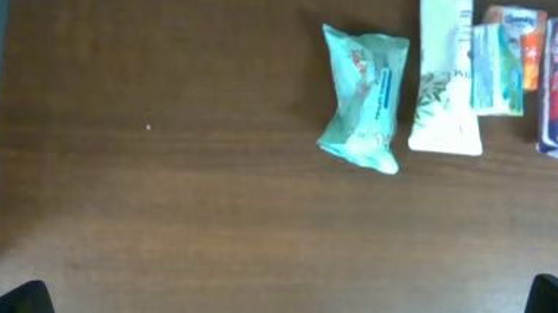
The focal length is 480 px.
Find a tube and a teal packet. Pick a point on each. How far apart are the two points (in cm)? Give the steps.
Tube: pixel (444, 134), depth ≈ 40.3 cm
Teal packet: pixel (369, 56), depth ≈ 39.0 cm
Gap in the image plane ≈ 9.1 cm
Depth gap = 40.3 - 39.0 = 1.3 cm
Total distance = sqrt(gap in the image plane^2 + depth gap^2) = sqrt(9.1^2 + 1.3^2) = 9.2 cm
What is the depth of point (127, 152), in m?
0.407
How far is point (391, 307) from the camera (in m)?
0.435
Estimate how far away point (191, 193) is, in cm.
41.3
